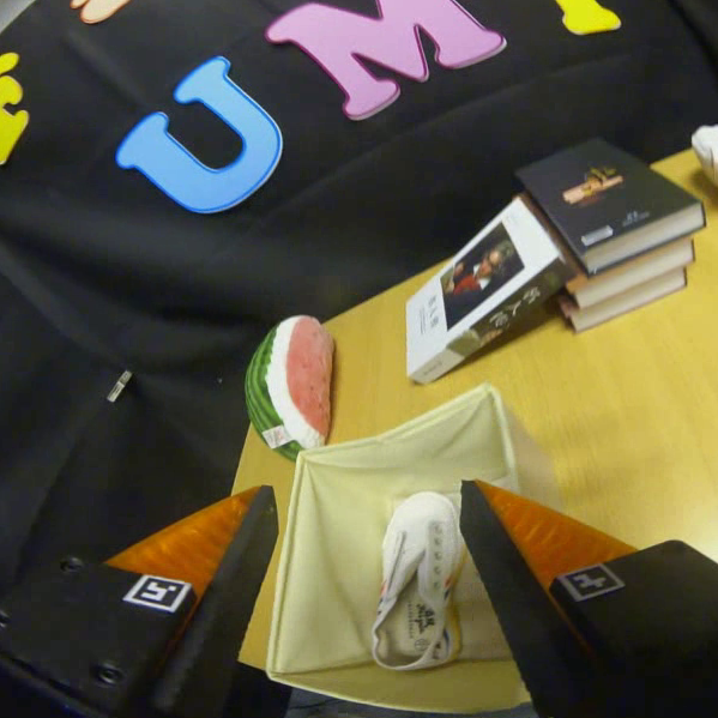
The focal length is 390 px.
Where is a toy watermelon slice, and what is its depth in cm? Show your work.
Pixel: (295, 351)
Endpoints: (245, 384), (329, 388)
Apparent size = √((329 − 245)² + (388 − 384)²) = 84 px
True size ≈ 13.3 cm
Distance from the camera = focal length × true size ÷ apparent size = 390 × 13.3 ÷ 84 = 61.8 cm
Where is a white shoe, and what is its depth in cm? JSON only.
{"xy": [423, 541], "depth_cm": 32.8}
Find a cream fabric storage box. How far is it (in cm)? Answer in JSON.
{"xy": [466, 441], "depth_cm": 28.6}
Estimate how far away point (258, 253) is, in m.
0.779
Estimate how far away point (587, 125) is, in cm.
56.5
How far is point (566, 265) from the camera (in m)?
0.376
